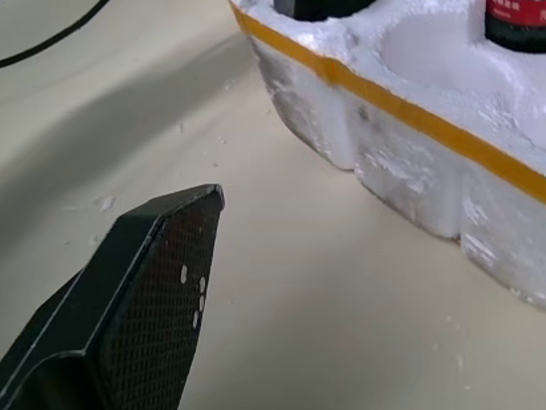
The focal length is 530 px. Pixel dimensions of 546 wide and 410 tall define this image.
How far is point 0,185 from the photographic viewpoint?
1.304 feet

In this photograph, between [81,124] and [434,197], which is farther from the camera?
[81,124]

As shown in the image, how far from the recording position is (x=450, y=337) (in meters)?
0.255

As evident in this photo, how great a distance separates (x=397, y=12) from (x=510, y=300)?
164 millimetres

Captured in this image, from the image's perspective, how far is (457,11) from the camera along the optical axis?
0.269 metres

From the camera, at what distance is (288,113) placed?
1.072 ft

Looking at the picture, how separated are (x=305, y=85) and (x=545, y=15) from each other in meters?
0.130

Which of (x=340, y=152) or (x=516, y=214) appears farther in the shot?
(x=340, y=152)

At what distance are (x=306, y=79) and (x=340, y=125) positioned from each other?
0.032 metres

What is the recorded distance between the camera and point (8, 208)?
381 mm

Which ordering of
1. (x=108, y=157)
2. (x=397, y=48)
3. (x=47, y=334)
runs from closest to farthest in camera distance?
(x=47, y=334)
(x=397, y=48)
(x=108, y=157)

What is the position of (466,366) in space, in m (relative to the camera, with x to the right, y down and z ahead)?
(0.092, 0.077, 0.244)

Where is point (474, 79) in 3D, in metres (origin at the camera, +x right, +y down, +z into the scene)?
(0.108, -0.067, 0.268)

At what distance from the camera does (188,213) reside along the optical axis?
8.3cm

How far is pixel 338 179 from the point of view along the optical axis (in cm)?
33.6

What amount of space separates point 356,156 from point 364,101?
0.053 m

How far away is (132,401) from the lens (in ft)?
0.218

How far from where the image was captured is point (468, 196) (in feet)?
0.765

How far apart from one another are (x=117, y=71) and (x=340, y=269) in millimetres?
288

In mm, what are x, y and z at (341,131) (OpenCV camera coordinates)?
(39, -42, 291)

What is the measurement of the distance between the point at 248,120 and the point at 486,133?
218 millimetres

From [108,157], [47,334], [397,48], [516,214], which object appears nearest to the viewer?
[47,334]

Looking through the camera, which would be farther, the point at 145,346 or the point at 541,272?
the point at 541,272
